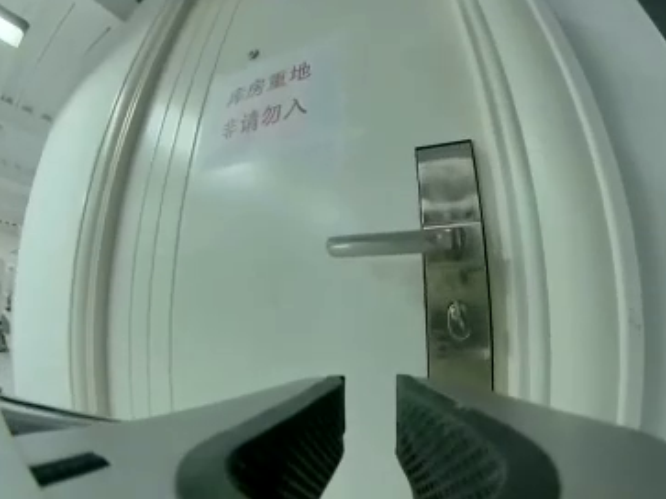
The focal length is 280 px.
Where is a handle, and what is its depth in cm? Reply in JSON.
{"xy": [437, 241], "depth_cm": 24.9}
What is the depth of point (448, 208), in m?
0.305
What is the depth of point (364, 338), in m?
0.310
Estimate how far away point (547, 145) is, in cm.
24.6
